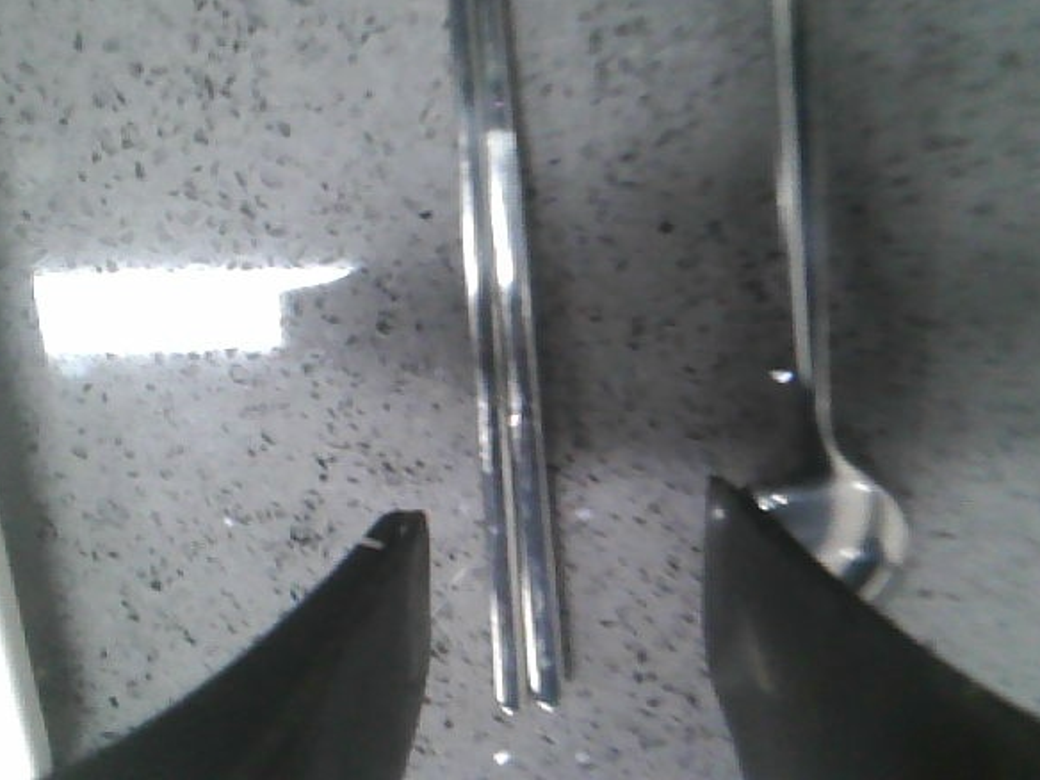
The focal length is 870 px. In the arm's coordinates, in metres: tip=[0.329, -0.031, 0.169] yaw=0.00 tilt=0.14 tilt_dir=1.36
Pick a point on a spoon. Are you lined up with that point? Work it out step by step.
Spoon: pixel (828, 503)
Spot straight below the gripper: (566, 435)
Offset right in the picture ≈ 0.051 m
Offset up in the picture ≈ -0.016 m
Picture right, in the arm's axes = (cos(yaw), sin(yaw)) = (cos(0.00), sin(0.00)) = (1.000, 0.000)
Picture up, in the arm's axes = (-sin(yaw), cos(yaw)) = (0.000, 1.000)
Move = offset right × picture right + offset up × picture up = 0.051 × (1.000, 0.000) + (-0.016) × (0.000, 1.000) = (0.051, -0.016) m
New position = tip + move = (0.329, -0.031) + (0.051, -0.016) = (0.380, -0.047) m
Length of the move = √(0.051² + (-0.016)²) = 0.053 m
Lined up (within 0.02 m)? 0.053 ≥ 0.02, so no
